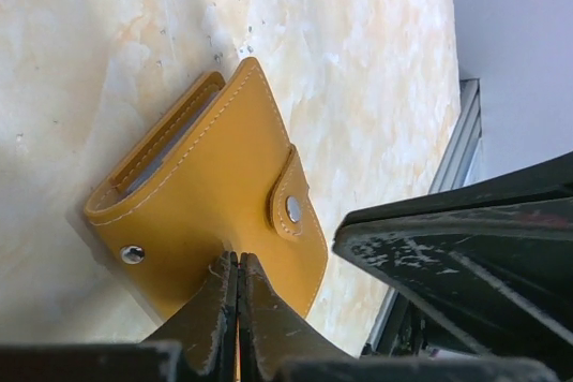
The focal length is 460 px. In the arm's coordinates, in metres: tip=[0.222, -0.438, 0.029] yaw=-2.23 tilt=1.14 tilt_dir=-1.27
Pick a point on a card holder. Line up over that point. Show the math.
Card holder: pixel (205, 188)
Where the gripper would land: (192, 258)
Gap right in the image ≈ -0.016 m, after correcting for the viewing angle (in raw pixels, the point is right of the landing spot)
Gap up in the image ≈ 0.024 m
Image right, in the arm's axes = (cos(yaw), sin(yaw)) = (cos(-2.23), sin(-2.23)) = (-0.612, -0.790)
Image up, in the arm's axes = (-sin(yaw), cos(yaw)) = (0.790, -0.612)
Move = gap right × image right + gap up × image up = -0.016 × (-0.612, -0.790) + 0.024 × (0.790, -0.612) = (0.029, -0.002) m
Target = tip + move = (0.222, -0.438) + (0.029, -0.002) = (0.251, -0.440) m
Length of the move = √(0.029² + (-0.002)²) = 0.029 m
Lined up already (within 0.02 m)? 0.029 ≥ 0.02, so no
